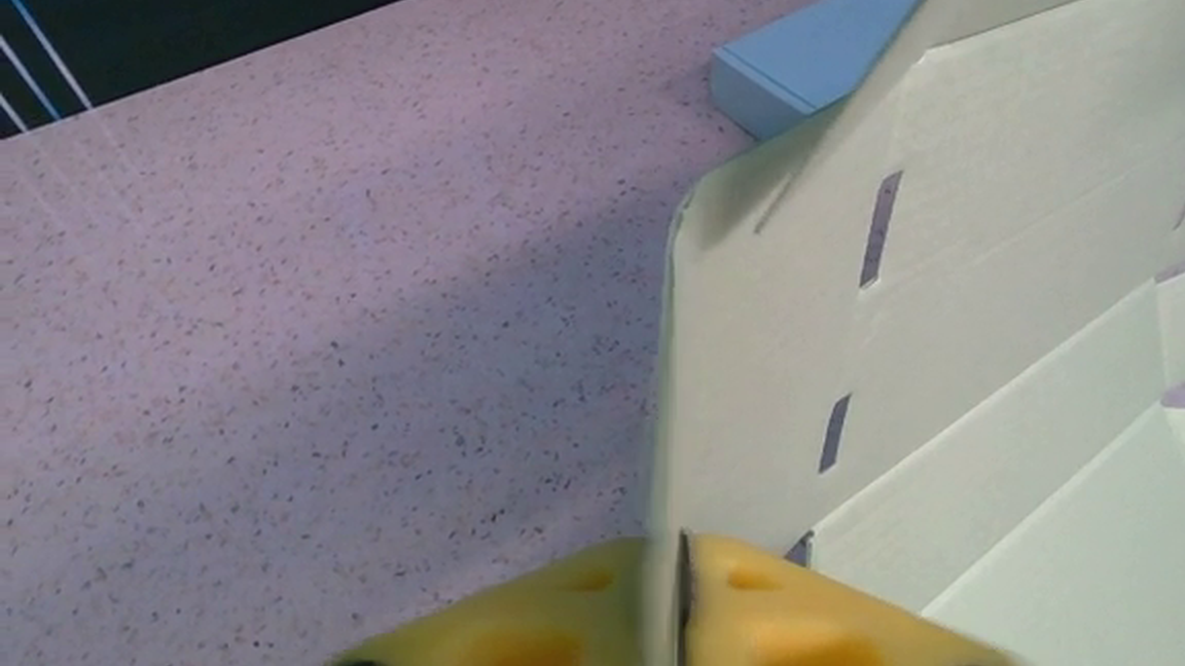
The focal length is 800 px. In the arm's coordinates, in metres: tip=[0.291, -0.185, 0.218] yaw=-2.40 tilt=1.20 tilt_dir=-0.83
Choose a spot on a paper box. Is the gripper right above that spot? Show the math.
Paper box: pixel (930, 389)
Spot straight below the gripper: below the picture
Error right in the picture: about 0.053 m
Error up in the picture: about 0.058 m
Picture right, in the arm's axes = (cos(yaw), sin(yaw)) = (cos(-2.40), sin(-2.40)) = (-0.737, -0.675)
Picture up, in the arm's axes = (-sin(yaw), cos(yaw)) = (0.675, -0.737)
Move = error right * picture right + error up * picture up = 0.053 * (-0.737, -0.675) + 0.058 * (0.675, -0.737) = (0.000, -0.079) m
Goal = tip + move = (0.291, -0.185) + (0.000, -0.079) = (0.291, -0.264) m
Length of the move = sqrt(0.000^2 + (-0.079)^2) = 0.079 m
Lined up (within 0.02 m)? 0.079 >= 0.02, so no
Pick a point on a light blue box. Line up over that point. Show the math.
Light blue box: pixel (807, 60)
Spot straight below the gripper: below the picture
Error right in the picture: about 0.073 m
Error up in the picture: about 0.351 m
Picture right, in the arm's axes = (cos(yaw), sin(yaw)) = (cos(-2.40), sin(-2.40)) = (-0.737, -0.675)
Picture up, in the arm's axes = (-sin(yaw), cos(yaw)) = (0.675, -0.737)
Move = error right * picture right + error up * picture up = 0.073 * (-0.737, -0.675) + 0.351 * (0.675, -0.737) = (0.183, -0.308) m
Goal = tip + move = (0.291, -0.185) + (0.183, -0.308) = (0.474, -0.493) m
Length of the move = sqrt(0.183^2 + (-0.308)^2) = 0.358 m
Lined up to begin with (within 0.02 m)? 0.358 >= 0.02, so no
